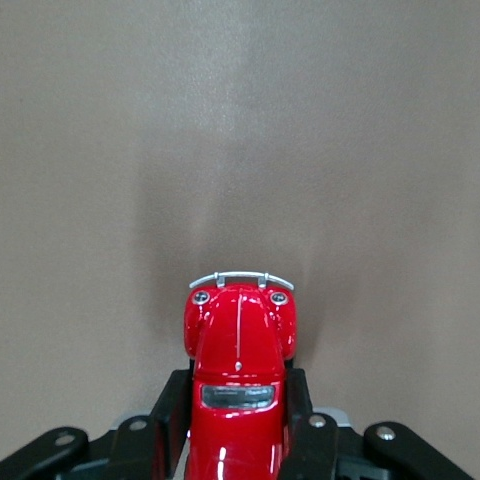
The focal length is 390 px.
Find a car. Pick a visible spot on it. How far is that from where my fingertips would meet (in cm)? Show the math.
Where the fingertips would meet: at (238, 390), depth ≈ 16.4 cm
Car: at (241, 329), depth ≈ 13.6 cm
Ahead = object depth − fingertip depth = 13.6 − 16.4 = -2.8 cm
Right of the fingertips ≈ 0.3 cm
Down from the fingertips ≈ -3.2 cm
Straight-line distance = √(ahead² + right² + down²) = √((-2.8)² + 0.3² + (-3.2)²) = 4.3 cm
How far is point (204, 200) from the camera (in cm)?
16.4
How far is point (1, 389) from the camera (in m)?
0.167
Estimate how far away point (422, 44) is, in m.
0.160
